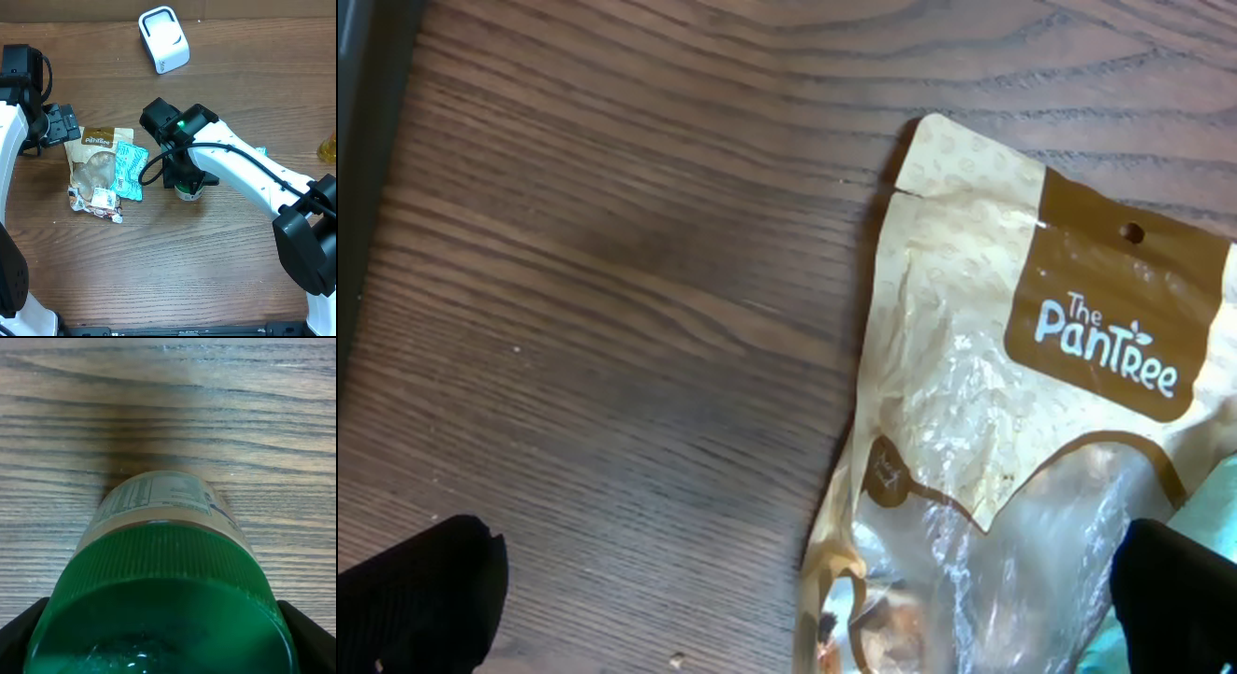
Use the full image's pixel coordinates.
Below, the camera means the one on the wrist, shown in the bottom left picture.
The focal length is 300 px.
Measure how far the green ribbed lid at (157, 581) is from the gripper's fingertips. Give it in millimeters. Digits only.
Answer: 39
